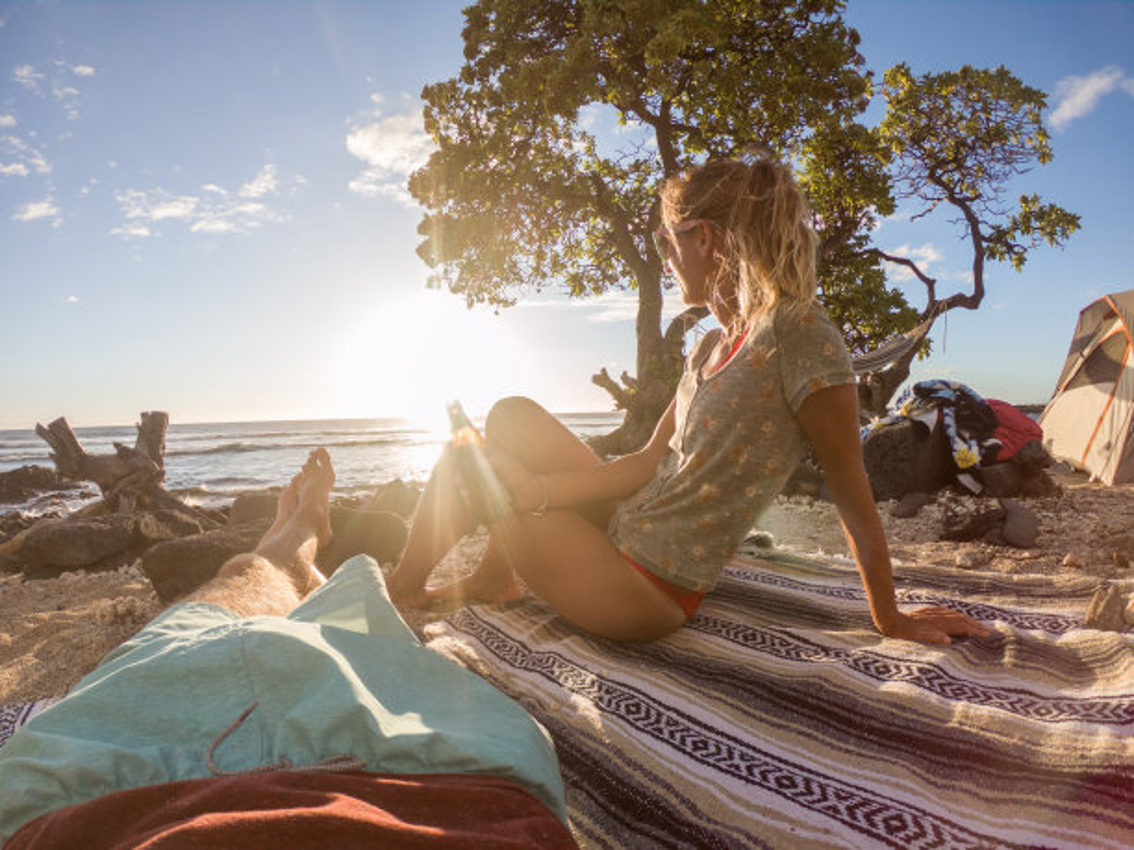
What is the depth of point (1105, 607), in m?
2.033
